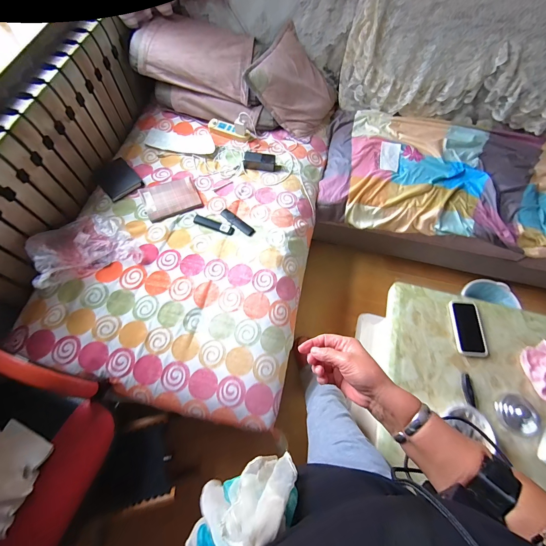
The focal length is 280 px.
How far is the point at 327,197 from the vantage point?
1164 millimetres

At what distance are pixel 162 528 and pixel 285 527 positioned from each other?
114.2cm

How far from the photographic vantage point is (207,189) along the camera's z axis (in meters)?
1.119

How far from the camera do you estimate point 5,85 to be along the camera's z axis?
86.9 centimetres

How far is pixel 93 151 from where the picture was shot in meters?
1.109

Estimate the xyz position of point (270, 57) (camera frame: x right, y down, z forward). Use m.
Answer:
(-0.012, -0.882, 1.157)

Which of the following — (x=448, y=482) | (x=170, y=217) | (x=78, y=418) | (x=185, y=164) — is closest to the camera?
(x=448, y=482)

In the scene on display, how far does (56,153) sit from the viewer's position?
0.951m

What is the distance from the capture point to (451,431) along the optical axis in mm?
334

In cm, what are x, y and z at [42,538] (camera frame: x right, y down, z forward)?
(-65.7, 75.7, 80.8)

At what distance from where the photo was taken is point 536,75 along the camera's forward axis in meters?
1.096

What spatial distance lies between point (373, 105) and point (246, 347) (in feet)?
3.932

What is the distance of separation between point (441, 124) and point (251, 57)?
2.884 feet

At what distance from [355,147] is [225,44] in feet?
2.285

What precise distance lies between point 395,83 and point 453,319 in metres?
1.014

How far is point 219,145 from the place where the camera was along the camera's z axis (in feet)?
3.972

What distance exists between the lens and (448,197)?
1145 mm

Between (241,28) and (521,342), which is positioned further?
(241,28)

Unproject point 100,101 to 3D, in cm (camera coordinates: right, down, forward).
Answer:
(-66.4, -66.0, 108.6)

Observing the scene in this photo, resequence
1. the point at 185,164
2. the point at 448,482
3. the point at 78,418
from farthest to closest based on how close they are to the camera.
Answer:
the point at 185,164, the point at 78,418, the point at 448,482

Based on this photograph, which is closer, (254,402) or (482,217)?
(254,402)

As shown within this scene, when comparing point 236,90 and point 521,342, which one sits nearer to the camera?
point 521,342

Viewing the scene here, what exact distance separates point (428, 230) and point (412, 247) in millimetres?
355
